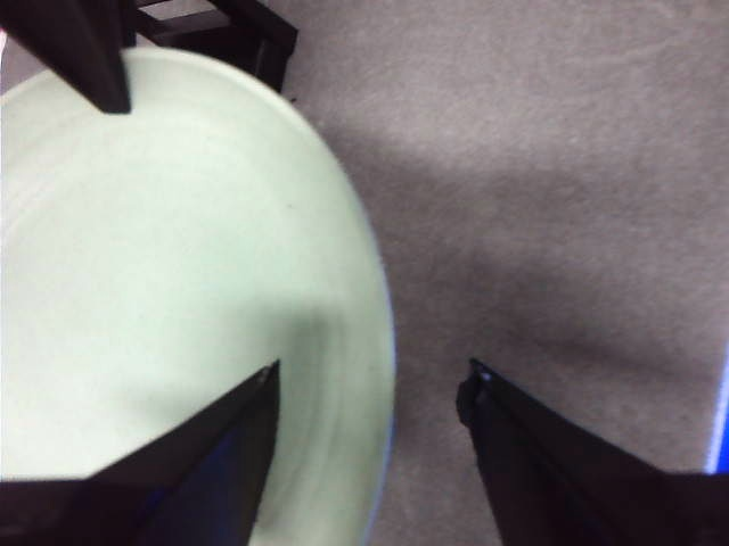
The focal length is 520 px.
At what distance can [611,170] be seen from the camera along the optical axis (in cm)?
22.4

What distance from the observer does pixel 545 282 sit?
0.769 feet

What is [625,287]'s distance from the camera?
215 mm

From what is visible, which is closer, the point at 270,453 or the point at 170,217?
the point at 270,453

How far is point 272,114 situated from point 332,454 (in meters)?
0.094

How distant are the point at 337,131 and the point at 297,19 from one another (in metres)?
0.095

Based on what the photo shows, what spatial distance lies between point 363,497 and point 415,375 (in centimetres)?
14.4

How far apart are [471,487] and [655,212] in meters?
0.147

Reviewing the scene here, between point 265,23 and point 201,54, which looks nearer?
point 265,23

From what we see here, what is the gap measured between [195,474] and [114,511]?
0.021 m

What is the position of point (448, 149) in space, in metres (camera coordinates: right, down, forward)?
(0.039, -0.065, 0.271)

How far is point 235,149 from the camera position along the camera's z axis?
0.512 ft

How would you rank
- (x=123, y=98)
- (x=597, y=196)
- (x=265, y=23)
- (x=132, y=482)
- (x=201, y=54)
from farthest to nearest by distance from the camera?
(x=201, y=54)
(x=265, y=23)
(x=597, y=196)
(x=123, y=98)
(x=132, y=482)

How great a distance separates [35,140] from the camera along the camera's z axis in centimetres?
16.6

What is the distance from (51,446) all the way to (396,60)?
25.0 cm

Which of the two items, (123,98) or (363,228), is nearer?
(363,228)

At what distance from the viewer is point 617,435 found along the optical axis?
8.30 inches

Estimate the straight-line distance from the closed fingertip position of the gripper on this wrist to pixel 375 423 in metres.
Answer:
0.007

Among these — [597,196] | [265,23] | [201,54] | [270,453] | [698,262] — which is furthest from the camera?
[201,54]

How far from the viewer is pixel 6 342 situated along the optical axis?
17.4cm

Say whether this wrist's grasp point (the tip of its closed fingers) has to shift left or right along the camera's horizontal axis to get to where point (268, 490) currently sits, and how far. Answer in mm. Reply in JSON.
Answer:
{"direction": "left", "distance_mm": 30}

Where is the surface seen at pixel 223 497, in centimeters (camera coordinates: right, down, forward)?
(-2.7, 4.1, 9.4)

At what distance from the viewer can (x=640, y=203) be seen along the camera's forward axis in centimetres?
21.6

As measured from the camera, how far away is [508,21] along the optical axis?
0.260 m

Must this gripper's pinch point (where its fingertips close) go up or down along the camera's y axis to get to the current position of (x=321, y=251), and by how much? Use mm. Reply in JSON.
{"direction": "up", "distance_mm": 36}

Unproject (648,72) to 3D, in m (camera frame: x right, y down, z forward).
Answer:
(0.116, -0.086, 0.220)

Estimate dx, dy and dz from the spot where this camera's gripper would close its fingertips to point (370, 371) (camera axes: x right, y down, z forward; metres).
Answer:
(-0.002, -0.005, 0.006)
